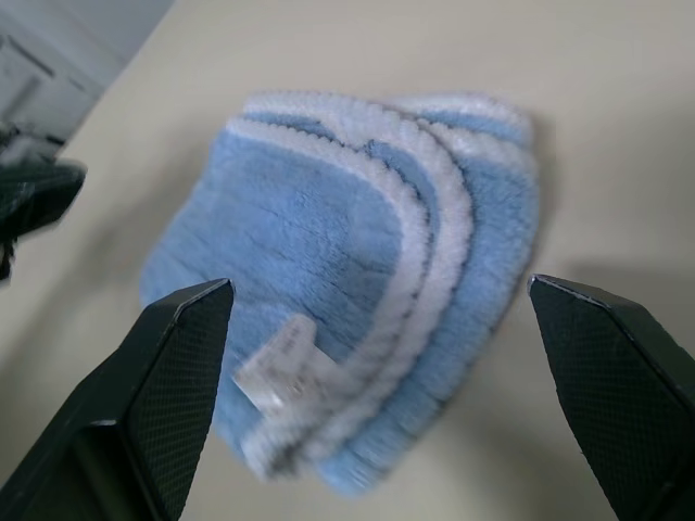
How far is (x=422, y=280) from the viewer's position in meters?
0.125

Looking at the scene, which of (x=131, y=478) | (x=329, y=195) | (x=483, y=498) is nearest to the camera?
(x=131, y=478)

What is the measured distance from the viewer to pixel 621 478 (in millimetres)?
67

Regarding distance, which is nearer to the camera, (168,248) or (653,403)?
(653,403)

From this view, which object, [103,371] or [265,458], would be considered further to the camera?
[265,458]

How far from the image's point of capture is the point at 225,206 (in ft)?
0.647

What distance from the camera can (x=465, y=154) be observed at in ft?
0.433

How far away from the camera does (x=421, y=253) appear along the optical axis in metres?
0.127

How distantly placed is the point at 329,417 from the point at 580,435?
0.214 feet

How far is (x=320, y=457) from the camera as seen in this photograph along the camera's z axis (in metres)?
0.120

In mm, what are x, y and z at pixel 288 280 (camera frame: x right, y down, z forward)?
(-19, 7, 152)

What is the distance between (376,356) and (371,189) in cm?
5.6

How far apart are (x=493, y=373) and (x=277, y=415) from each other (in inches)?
2.37

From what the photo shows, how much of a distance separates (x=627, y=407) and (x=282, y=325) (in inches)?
3.83

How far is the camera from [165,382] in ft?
0.213

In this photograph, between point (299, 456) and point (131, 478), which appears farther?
point (299, 456)

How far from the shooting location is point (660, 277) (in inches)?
3.91

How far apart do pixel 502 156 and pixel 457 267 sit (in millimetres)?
36

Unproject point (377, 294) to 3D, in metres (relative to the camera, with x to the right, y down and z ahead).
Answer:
(0.011, 0.010, 0.130)

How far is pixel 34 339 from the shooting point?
0.334 meters

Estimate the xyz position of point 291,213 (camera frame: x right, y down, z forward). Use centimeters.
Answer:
(-1.9, -1.8, 16.4)

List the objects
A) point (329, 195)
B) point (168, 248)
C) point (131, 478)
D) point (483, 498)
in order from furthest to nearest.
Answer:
point (168, 248) > point (329, 195) > point (483, 498) > point (131, 478)

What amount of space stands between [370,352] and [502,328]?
0.037 metres
